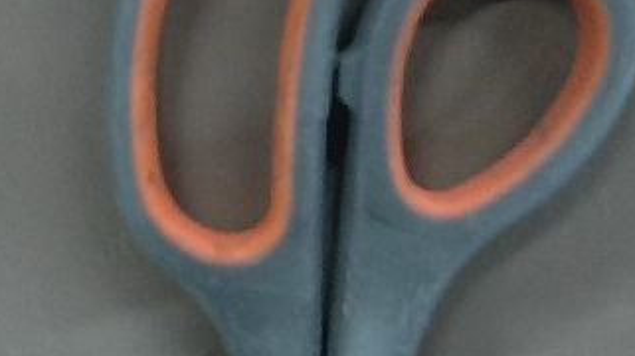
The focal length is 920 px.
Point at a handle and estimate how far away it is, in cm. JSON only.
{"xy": [254, 277], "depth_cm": 13.8}
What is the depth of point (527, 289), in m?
0.15
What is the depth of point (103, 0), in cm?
14.4
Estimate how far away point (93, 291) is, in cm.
15.0
